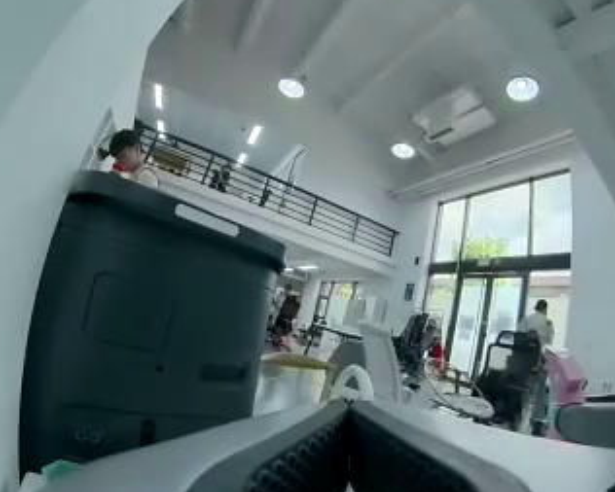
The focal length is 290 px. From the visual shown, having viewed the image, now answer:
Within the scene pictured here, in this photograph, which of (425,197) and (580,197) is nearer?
(580,197)

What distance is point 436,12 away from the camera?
3.546 m

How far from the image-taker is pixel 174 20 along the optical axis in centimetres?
497.4

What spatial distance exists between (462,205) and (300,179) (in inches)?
146.65

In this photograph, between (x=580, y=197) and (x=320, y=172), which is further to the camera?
(x=320, y=172)

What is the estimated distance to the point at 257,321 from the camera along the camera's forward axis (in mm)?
710

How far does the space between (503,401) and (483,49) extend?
498.8 cm

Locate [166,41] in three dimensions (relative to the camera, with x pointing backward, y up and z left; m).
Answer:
(-5.074, 4.083, 2.901)

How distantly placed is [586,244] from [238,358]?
513.5cm

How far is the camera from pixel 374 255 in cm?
722.3

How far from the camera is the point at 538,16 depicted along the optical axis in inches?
38.17

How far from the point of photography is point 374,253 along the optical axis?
7.231 metres

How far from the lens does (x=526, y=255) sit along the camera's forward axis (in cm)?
437.6

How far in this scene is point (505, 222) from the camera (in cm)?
499.6

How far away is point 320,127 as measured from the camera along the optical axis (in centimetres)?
645.3

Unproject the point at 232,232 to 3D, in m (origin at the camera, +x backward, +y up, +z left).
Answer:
(-0.590, 0.028, 0.151)

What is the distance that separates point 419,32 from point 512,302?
16.095 ft

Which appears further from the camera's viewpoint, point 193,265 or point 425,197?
point 425,197

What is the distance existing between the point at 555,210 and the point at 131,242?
5.879 m

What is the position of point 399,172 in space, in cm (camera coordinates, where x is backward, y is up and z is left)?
(-743.3, 199.4, -242.0)

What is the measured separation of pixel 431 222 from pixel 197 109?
5.796 meters

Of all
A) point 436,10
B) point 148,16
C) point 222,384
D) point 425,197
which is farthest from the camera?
point 425,197

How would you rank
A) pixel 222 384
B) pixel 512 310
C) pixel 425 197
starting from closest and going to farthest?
pixel 222 384 < pixel 512 310 < pixel 425 197
